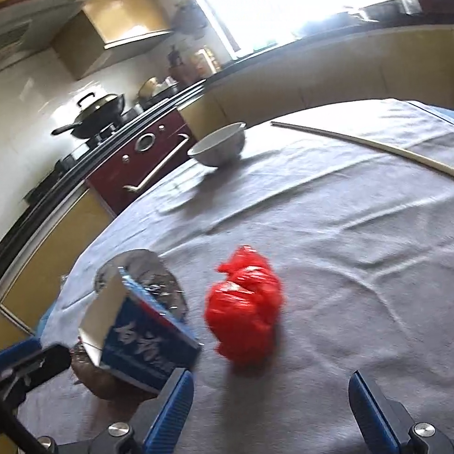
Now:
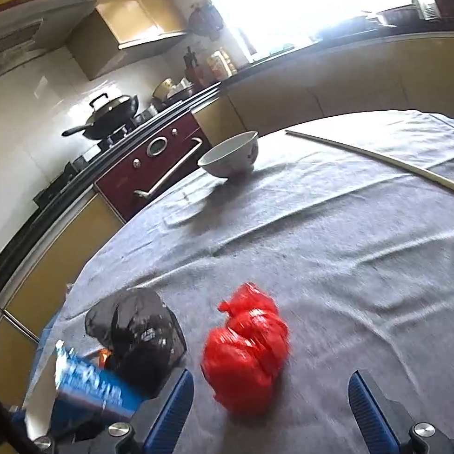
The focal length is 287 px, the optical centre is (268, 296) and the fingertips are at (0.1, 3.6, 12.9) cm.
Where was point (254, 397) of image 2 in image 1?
[254, 344]
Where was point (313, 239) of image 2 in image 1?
[301, 213]
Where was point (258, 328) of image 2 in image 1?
[255, 280]
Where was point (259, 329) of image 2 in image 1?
[256, 281]
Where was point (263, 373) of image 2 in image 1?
[262, 320]
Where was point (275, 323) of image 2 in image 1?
[270, 278]
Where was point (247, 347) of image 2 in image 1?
[246, 294]
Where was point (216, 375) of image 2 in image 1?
[218, 321]
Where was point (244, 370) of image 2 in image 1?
[244, 315]
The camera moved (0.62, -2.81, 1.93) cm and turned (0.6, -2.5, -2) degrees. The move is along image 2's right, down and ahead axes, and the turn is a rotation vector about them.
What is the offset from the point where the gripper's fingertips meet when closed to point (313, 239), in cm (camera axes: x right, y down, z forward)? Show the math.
Same point in image 1: (301, 213)
Lens distortion: too large to triangulate
Depth ≈ 27.3 cm
Right of the camera = (x − centre x) × depth ÷ focal length = (313 − 268) × 27.3 ÷ 287 = 4.3 cm
Down from the camera = (y − centre y) × depth ÷ focal length = (239 − 296) × 27.3 ÷ 287 = -5.4 cm
From the fingertips = (right, down, depth) − fingertips = (4.3, -5.4, 27.3) − (0.1, 3.6, 12.9) = (4.2, -9.0, 14.4) cm
If I closed now, would that point be between the fingertips? no
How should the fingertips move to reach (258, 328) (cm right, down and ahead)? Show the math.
Same point in image 1: (255, 280)
Lens distortion: small
Corrected for the turn = (255, 280) rotated by (-0.6, 2.5, 2) degrees = (268, 283)
Disparity in y = 283 − 328 = -45 px
Pixels from centre = 283 − 296 = -13 px
Depth = (focal length × move down − pixels from centre × move ahead) ÷ disparity = (287 × (-2.81) − (-13) × 1.93) ÷ (-45) = (-806.47 − (-25.09)) ÷ (-45) = -781.38 ÷ (-45) = 17.4 cm
Right of the camera = (x − centre x) × depth ÷ focal length = (258 − 268) × 17.4 ÷ 287 = -0.6 cm
Down from the camera = (y − centre y) × depth ÷ focal length = (328 − 296) × 17.4 ÷ 287 = 1.9 cm
From the fingertips = (right, down, depth) − fingertips = (-0.6, 1.9, 17.4) − (0.1, 3.6, 12.9) = (-0.7, -1.7, 4.5) cm
If I closed now, would that point be between the fingertips? no
